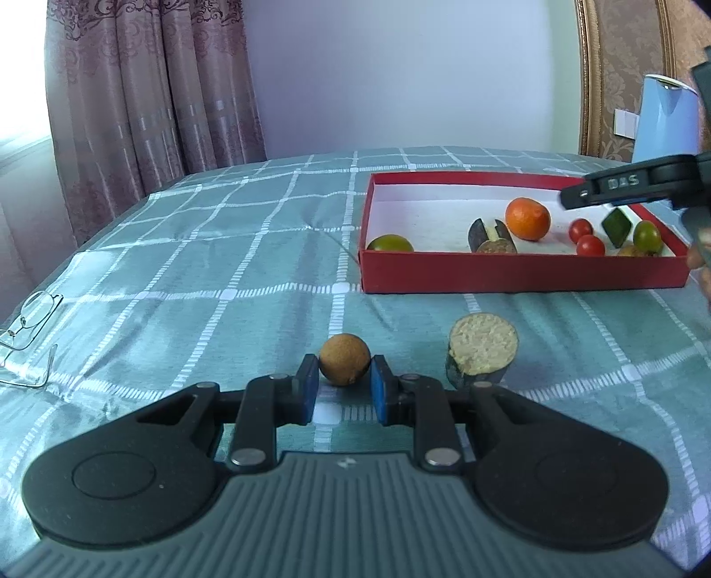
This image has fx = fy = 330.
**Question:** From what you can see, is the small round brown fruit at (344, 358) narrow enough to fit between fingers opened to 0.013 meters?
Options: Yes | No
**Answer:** No

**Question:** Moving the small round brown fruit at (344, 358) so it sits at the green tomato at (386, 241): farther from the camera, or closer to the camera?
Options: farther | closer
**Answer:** farther

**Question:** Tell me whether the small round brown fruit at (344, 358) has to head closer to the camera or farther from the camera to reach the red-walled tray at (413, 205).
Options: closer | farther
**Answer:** farther

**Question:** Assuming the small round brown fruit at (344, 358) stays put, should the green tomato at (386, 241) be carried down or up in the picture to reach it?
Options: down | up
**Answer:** down

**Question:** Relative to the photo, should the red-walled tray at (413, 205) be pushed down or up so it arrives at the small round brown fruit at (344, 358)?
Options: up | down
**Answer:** down

